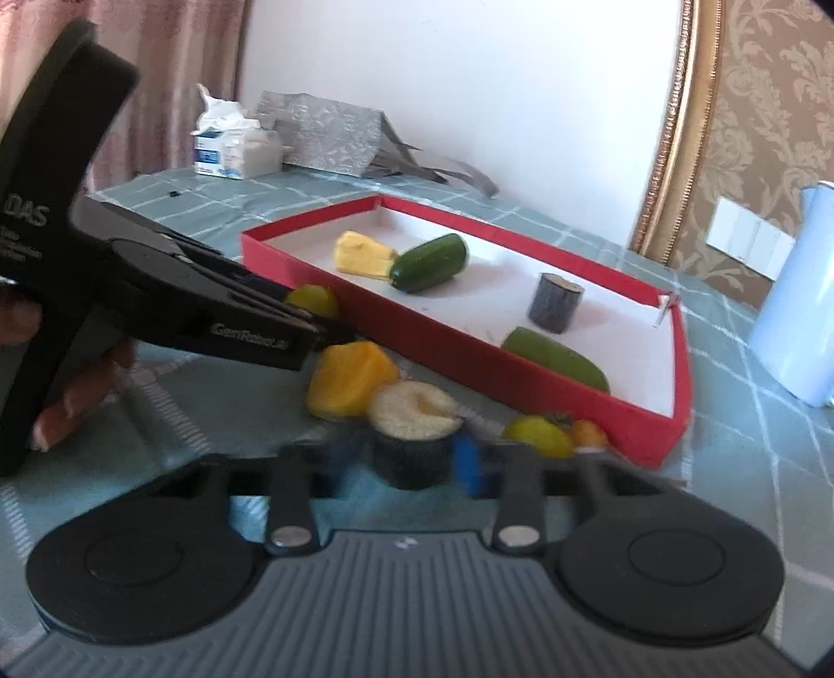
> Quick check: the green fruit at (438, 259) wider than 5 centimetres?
No
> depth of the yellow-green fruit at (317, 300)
21.2 centimetres
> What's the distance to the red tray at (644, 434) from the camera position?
16.0 centimetres
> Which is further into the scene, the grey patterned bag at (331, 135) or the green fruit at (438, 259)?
The grey patterned bag
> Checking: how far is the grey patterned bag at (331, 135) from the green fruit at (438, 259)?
43.0 centimetres
